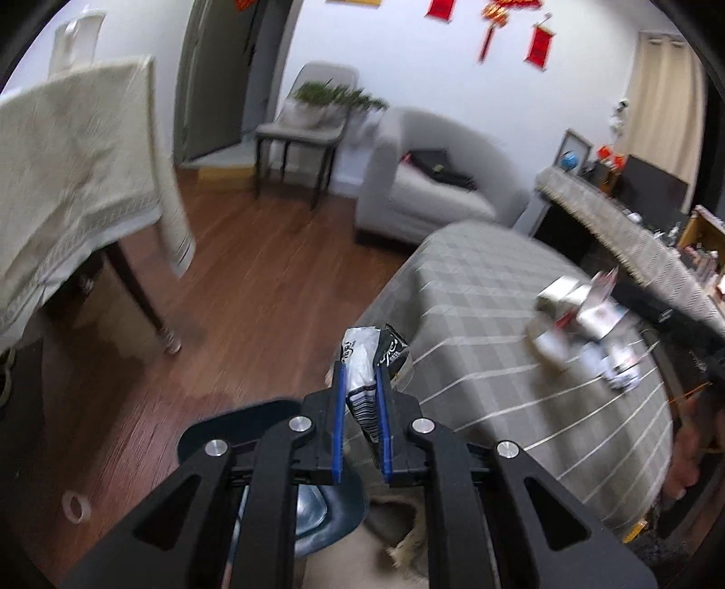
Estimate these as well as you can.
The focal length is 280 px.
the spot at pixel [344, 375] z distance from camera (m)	0.109
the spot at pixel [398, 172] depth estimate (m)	1.101
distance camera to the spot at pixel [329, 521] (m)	0.451
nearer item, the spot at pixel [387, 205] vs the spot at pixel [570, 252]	spot at pixel [387, 205]
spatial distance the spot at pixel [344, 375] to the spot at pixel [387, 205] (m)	1.068
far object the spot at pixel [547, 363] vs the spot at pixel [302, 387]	spot at pixel [302, 387]
